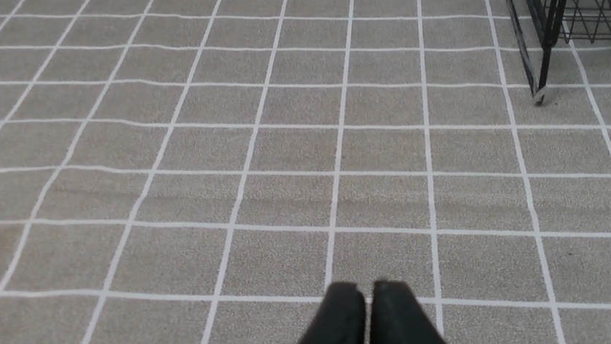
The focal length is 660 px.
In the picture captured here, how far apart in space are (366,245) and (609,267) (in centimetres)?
10.9

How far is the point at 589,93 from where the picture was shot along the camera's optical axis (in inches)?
14.97

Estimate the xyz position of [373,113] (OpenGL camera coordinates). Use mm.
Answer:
(39, 34, -380)

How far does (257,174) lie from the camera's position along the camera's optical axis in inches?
13.74

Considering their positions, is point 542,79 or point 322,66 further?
point 322,66

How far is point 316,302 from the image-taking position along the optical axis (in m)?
0.287

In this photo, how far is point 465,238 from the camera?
30.6 cm

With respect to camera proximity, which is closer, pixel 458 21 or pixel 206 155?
pixel 206 155

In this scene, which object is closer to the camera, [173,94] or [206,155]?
[206,155]

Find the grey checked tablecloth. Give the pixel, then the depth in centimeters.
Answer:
[249, 149], 36.5 centimeters

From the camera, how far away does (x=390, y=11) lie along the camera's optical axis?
0.466 meters

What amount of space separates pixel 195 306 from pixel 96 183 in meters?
0.100

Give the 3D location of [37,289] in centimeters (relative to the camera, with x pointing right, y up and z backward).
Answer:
(-11.7, -5.2, -30.4)

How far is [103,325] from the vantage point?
0.941 feet

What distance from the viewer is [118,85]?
417mm

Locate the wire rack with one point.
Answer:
[553, 3]

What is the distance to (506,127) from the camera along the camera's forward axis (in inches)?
14.31

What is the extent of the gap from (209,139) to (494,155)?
156mm
